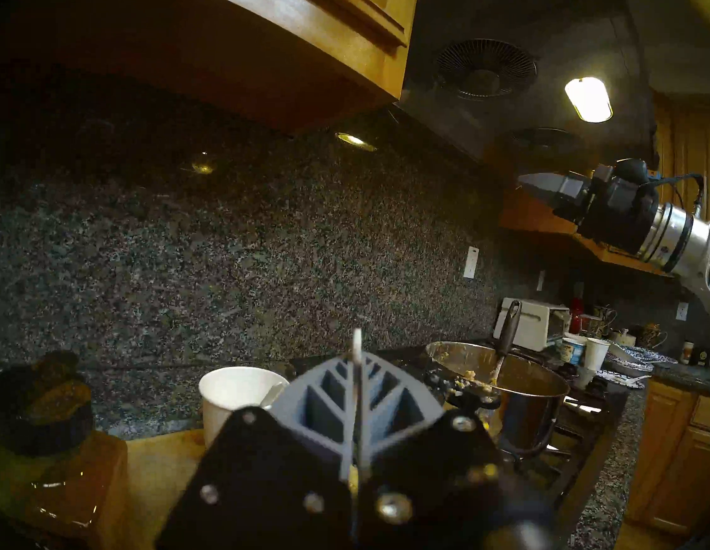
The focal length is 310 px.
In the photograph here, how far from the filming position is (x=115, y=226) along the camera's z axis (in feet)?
1.381

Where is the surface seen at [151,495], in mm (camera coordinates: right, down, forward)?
(-188, 204, 235)

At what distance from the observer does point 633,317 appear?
1.729 metres

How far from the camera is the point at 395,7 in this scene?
315 millimetres

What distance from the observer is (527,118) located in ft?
2.303

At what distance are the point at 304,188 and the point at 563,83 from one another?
1.880 ft

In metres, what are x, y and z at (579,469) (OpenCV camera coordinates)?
(0.337, 0.292, 0.386)

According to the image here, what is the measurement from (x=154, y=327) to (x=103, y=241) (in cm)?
16.1

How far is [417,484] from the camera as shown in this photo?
0.059 meters

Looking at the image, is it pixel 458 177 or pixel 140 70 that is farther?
pixel 458 177

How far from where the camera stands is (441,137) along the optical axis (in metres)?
0.790

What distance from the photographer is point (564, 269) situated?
6.205 ft

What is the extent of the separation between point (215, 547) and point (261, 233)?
56.9 cm

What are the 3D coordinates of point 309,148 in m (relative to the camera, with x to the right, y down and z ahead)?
(-0.091, -0.258, 0.608)

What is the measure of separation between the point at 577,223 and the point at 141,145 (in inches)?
24.64

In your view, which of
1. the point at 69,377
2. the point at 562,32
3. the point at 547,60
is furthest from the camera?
the point at 547,60

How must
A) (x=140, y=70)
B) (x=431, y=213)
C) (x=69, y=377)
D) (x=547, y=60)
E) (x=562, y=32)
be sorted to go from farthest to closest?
(x=431, y=213) > (x=547, y=60) > (x=562, y=32) > (x=140, y=70) > (x=69, y=377)

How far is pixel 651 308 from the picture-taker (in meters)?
1.652

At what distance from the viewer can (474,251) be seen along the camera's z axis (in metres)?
1.093

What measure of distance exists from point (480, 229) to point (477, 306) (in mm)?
304

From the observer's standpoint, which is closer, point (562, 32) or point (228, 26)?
point (228, 26)

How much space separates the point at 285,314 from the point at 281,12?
515mm

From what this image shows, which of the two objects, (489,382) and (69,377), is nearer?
(69,377)
